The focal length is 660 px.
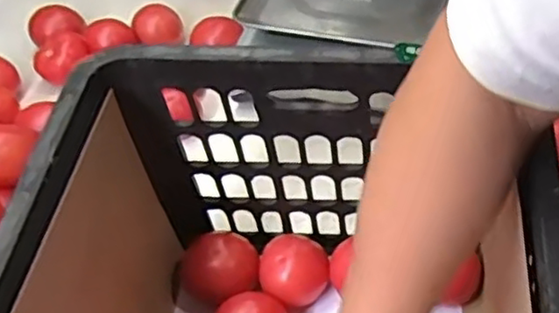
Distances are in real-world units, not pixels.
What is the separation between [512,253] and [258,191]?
0.261 metres

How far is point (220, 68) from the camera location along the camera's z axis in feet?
1.668

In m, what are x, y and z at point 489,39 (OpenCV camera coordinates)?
(0.105, -0.059, 0.322)

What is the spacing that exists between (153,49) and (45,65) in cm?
41.3

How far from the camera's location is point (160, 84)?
0.529 m

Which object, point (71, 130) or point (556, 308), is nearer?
point (556, 308)

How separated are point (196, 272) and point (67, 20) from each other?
1.450ft

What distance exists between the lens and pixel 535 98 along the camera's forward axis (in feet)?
1.099

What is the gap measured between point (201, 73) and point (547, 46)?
0.908ft

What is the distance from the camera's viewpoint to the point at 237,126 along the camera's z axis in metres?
0.562

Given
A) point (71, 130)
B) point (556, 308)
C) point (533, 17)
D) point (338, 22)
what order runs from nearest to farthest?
point (533, 17) → point (556, 308) → point (71, 130) → point (338, 22)

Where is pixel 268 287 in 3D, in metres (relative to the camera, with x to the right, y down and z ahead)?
(-0.009, 0.120, 0.609)

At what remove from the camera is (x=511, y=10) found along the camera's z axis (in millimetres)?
310

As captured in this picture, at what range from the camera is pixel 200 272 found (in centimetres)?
62.2

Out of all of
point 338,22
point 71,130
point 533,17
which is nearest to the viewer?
point 533,17

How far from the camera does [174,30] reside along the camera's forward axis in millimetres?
895

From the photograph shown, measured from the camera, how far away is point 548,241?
361 millimetres

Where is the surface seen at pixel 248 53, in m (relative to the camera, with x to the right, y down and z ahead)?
(-0.022, -0.075, 0.498)

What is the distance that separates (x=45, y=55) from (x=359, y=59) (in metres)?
0.524

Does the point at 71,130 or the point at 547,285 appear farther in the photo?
the point at 71,130

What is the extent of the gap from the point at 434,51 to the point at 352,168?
0.219m

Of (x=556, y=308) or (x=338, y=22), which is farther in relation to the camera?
(x=338, y=22)

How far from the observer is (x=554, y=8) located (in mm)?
295
